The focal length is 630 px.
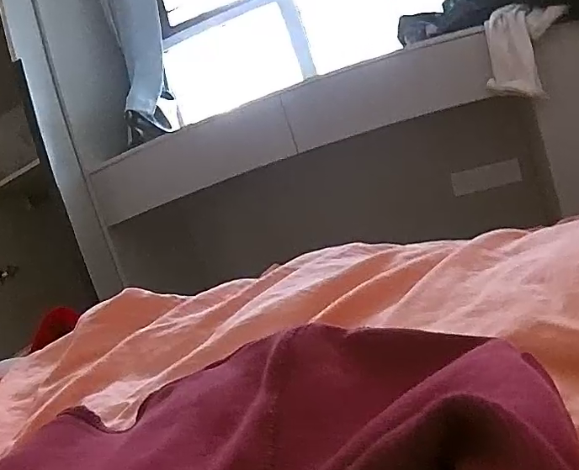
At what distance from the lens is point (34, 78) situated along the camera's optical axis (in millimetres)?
1844

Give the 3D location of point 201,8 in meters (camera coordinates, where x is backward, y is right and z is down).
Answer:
(-2.523, -0.388, -0.973)

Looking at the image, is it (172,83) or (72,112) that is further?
(172,83)

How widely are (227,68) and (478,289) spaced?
2269mm

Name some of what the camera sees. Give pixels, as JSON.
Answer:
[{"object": "window ledge", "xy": [327, 93]}]

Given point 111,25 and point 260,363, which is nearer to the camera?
point 260,363

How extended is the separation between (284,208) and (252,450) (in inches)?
84.95

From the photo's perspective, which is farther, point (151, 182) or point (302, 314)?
point (151, 182)

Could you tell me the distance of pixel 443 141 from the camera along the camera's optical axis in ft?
7.07

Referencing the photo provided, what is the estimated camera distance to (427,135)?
2.16m

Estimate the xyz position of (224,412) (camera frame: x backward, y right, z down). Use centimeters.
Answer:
(-18.9, -2.1, 5.4)

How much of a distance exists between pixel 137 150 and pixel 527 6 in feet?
4.04

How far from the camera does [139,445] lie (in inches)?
7.50

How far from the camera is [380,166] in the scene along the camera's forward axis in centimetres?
222.1

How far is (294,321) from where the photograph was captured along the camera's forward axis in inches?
20.81

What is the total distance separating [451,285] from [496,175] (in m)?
1.79

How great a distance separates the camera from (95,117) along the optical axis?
6.939 feet

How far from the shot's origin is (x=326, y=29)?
253.6 centimetres
